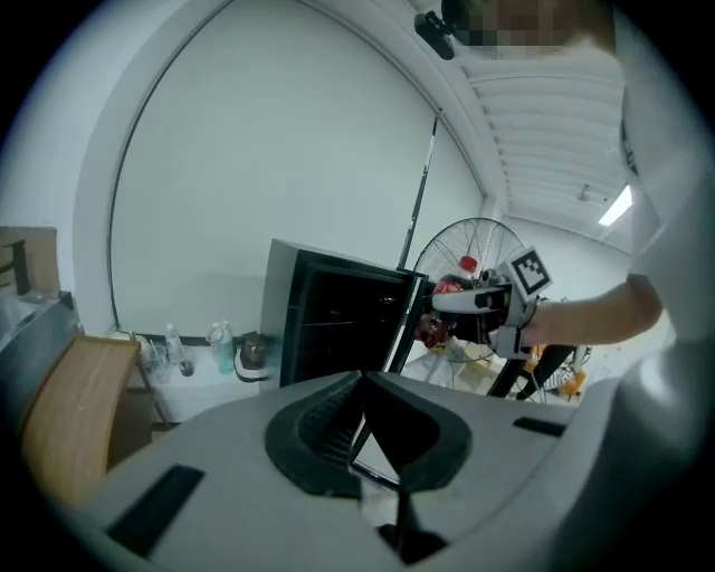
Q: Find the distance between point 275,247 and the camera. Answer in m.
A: Roughly 0.464 m.
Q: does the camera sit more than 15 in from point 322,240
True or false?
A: True.
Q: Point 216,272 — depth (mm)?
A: Roughly 603 mm.
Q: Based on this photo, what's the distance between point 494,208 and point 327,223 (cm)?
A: Roughly 275.1 cm.
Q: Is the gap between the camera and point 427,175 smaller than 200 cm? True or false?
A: True.
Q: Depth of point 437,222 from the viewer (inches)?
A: Roughly 58.8 in.
